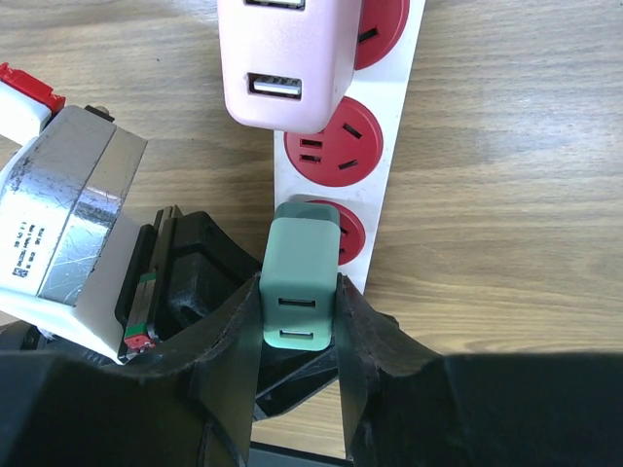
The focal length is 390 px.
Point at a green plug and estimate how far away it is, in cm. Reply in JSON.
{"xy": [299, 271], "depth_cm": 12.9}
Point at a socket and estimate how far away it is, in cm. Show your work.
Pixel: (338, 156)
Endpoints: (299, 171), (378, 123)
Size in the image = √((378 - 299)² + (171 - 123)²) = 92 px
Actual size ≈ 3.5 cm
Distance = focal length · actual size / size in the image = 390 · 3.5 / 92 = 14.8 cm
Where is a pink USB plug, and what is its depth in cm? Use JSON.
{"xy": [288, 51], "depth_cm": 8.3}
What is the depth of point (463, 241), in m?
0.20
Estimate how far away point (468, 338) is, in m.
0.24
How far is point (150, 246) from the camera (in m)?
0.16
